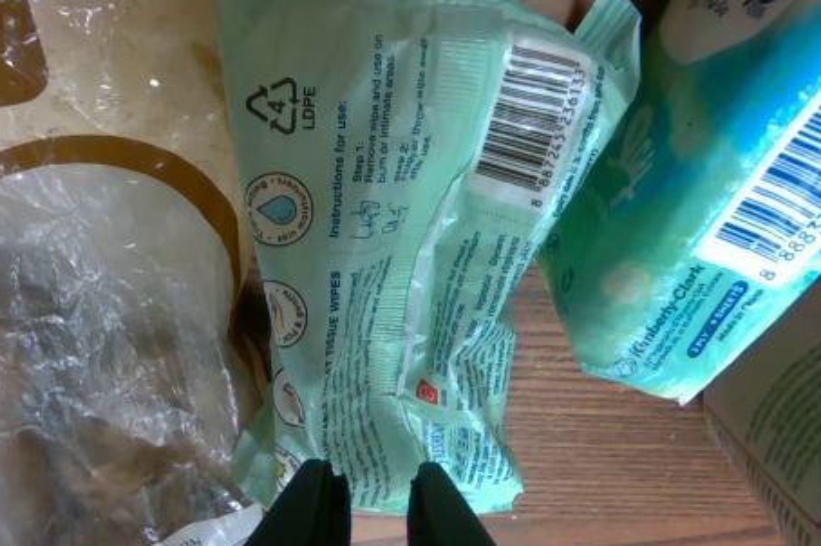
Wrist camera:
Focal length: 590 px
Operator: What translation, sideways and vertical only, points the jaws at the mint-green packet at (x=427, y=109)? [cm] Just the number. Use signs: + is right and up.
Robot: (1.0, 5.5)
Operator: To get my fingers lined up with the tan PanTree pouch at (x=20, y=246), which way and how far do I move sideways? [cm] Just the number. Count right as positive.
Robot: -6.9
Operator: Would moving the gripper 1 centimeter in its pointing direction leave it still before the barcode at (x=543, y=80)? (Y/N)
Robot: Y
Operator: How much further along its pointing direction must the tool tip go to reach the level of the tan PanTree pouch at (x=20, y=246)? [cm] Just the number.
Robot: 3.7
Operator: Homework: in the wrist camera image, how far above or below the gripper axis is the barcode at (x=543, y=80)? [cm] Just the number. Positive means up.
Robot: 6.0
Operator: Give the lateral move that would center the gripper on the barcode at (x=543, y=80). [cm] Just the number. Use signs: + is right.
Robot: 2.9
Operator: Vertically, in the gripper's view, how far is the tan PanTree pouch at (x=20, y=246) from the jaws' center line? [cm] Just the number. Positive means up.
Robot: 2.7
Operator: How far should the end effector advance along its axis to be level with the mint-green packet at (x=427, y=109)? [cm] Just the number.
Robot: 2.7
